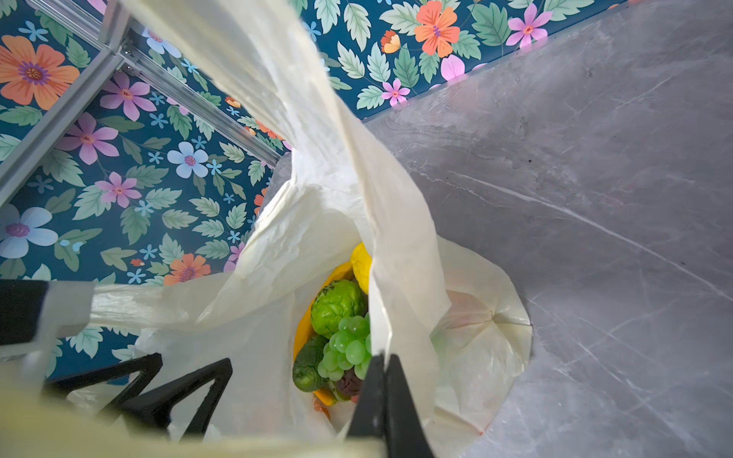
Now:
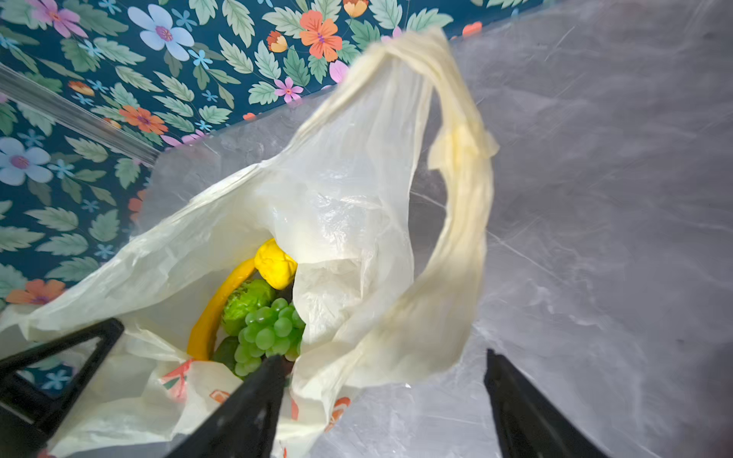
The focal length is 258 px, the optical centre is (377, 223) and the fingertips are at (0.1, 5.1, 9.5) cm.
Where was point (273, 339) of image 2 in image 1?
[363, 355]
